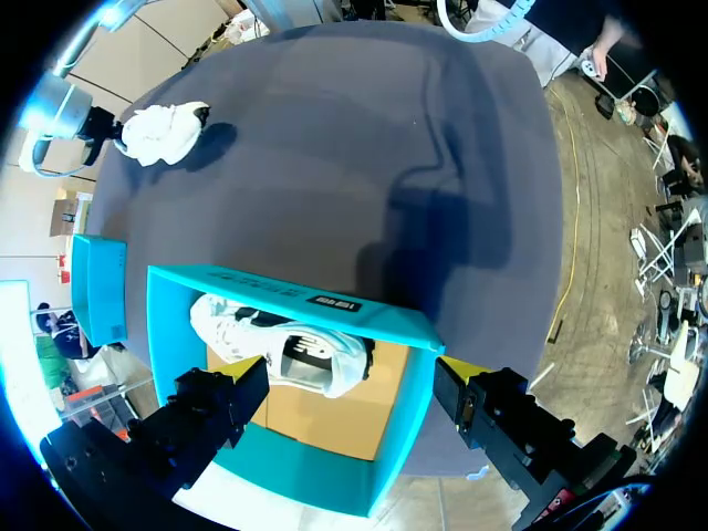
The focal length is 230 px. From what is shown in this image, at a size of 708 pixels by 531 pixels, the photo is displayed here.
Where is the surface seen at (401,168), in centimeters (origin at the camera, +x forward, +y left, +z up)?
(31.4, -7.2, 14.9)

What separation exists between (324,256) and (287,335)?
0.438 ft

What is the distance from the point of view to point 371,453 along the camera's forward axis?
32.0 centimetres

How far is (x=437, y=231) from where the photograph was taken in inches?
12.11

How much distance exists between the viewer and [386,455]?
24.1cm

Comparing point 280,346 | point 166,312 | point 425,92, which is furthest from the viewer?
point 425,92

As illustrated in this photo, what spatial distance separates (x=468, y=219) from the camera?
29.9cm

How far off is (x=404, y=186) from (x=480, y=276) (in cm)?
16.8

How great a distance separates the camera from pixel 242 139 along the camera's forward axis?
360 mm

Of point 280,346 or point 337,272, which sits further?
point 337,272

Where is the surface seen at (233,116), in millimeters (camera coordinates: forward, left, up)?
(366, 247, 323)

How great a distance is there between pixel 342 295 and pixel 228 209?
25.3 centimetres

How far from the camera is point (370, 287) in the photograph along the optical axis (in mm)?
324

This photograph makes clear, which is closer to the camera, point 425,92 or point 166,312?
point 166,312

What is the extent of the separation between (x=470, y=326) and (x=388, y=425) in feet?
0.65

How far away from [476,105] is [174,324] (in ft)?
2.05

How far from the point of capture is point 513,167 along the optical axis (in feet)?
0.93

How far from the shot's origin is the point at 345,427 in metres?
0.33

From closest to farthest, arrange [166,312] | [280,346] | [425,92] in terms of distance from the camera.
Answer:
[280,346], [166,312], [425,92]

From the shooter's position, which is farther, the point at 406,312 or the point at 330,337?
the point at 406,312

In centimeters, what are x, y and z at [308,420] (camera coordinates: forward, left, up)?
(33.7, 7.5, -25.7)

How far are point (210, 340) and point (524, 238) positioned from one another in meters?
0.49

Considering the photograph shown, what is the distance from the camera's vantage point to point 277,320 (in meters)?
0.27
